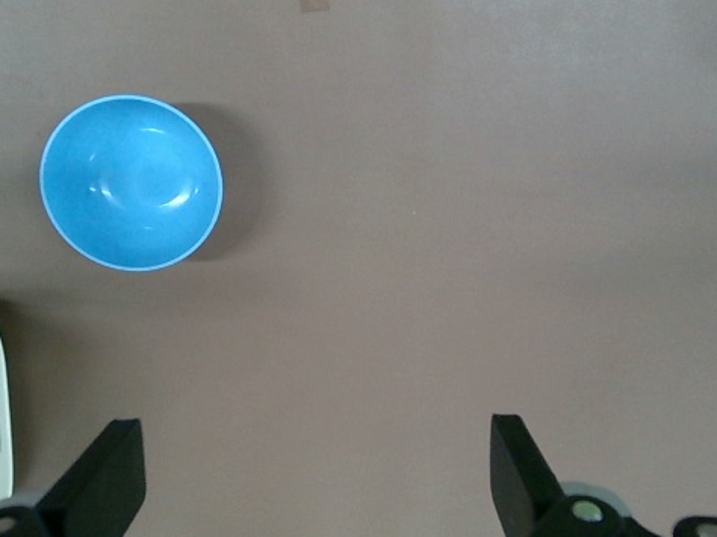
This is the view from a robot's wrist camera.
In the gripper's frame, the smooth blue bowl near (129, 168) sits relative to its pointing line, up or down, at 65 mm up.
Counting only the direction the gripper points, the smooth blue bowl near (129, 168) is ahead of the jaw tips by 323 mm.
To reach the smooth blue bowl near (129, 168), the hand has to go left.
